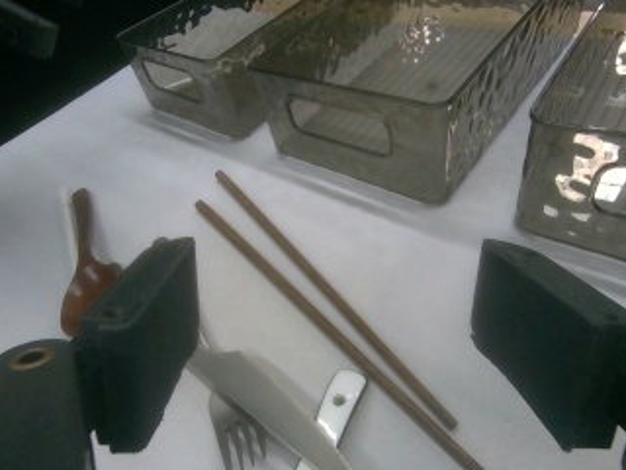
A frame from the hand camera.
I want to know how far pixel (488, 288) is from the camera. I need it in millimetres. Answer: about 95 millimetres
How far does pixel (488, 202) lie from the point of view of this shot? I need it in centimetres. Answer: about 27.5 centimetres
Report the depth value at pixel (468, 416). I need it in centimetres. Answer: about 19.4 centimetres
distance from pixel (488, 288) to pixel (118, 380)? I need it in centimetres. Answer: about 7.6 centimetres
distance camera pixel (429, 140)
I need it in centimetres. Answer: about 24.5 centimetres
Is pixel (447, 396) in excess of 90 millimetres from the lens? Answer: yes
